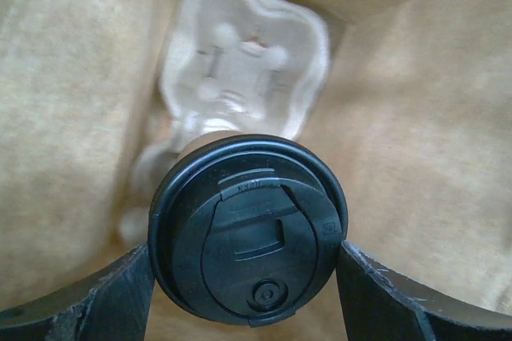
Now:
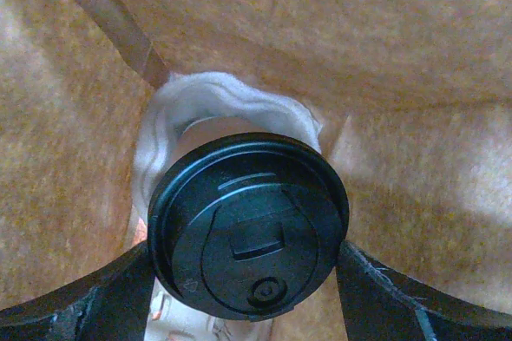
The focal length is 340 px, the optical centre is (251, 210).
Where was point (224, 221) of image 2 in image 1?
moved
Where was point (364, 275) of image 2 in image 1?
on the gripper
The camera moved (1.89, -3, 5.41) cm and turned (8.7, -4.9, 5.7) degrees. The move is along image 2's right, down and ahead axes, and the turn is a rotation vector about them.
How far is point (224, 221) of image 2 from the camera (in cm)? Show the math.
Match in image 1: it moved, so can't triangulate
Depth by eye: about 11.8 cm
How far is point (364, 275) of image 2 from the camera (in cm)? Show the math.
Match in image 1: it moves with the camera, so can't triangulate
Depth by eye: about 11.1 cm
